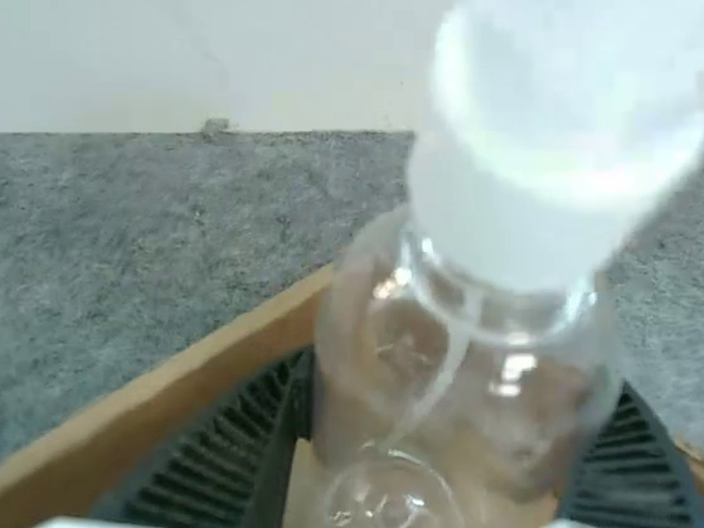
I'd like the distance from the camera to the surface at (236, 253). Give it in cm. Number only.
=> 20.6
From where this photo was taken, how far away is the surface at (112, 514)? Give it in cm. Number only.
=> 7.9
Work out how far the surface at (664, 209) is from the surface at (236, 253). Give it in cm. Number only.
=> 17.3
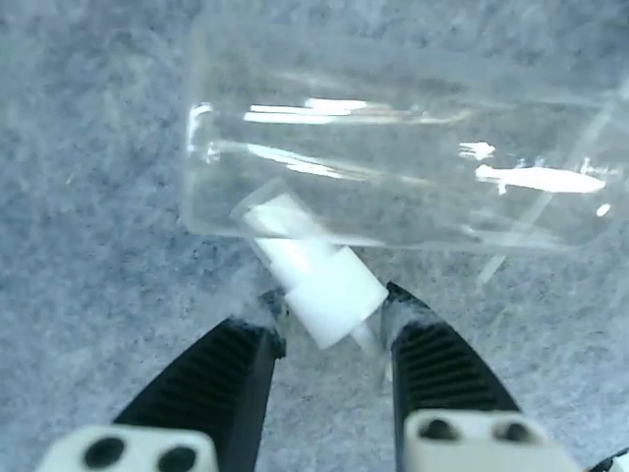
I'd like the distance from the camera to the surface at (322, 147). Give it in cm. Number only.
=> 11.0
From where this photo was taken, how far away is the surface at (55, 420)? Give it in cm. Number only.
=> 17.5
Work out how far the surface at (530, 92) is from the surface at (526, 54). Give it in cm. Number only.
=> 1.0
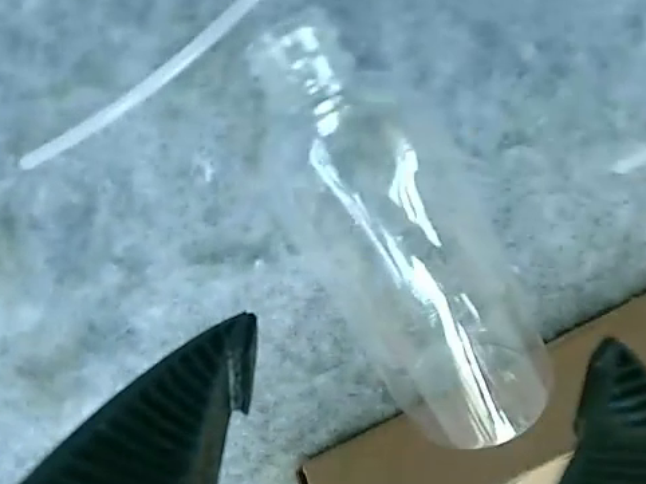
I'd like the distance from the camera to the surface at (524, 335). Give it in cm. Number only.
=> 20.2
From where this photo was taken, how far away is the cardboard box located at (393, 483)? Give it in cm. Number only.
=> 17.9
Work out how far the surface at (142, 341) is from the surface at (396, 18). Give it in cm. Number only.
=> 10.4
